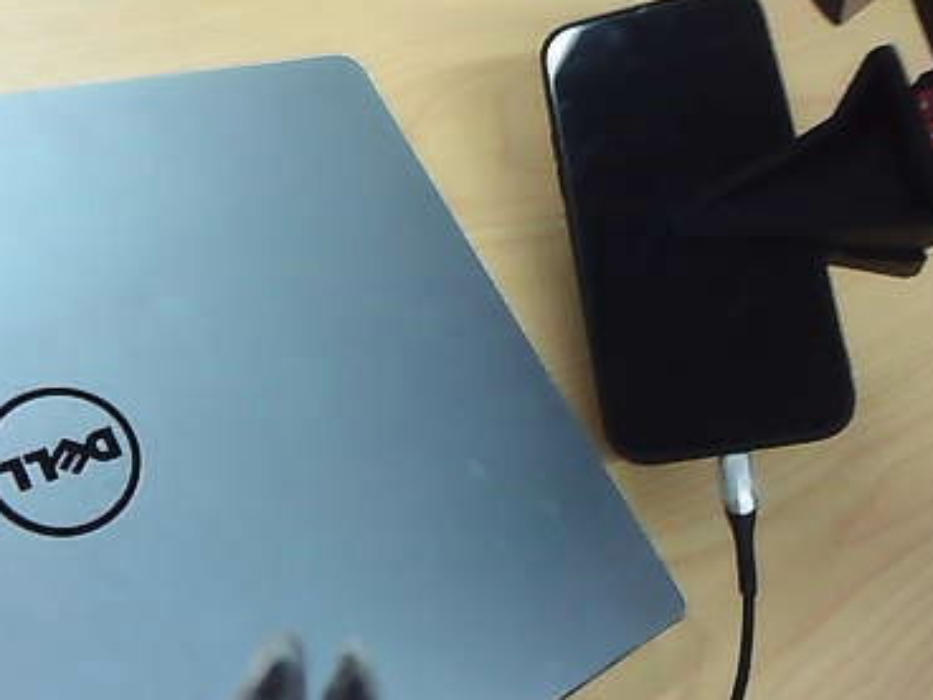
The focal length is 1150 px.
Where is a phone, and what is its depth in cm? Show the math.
Position in the image: (716, 336)
Opposite edges: (638, 5), (739, 450)
Apparent size = sqrt((739 - 638)**2 + (450 - 5)**2) = 456 px
Physical size ~ 15.9 cm
Distance from the camera = focal length * physical size / apparent size = 1150 * 15.9 / 456 = 40.1 cm
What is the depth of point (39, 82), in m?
0.381
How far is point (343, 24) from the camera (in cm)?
46.8
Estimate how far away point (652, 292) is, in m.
0.388
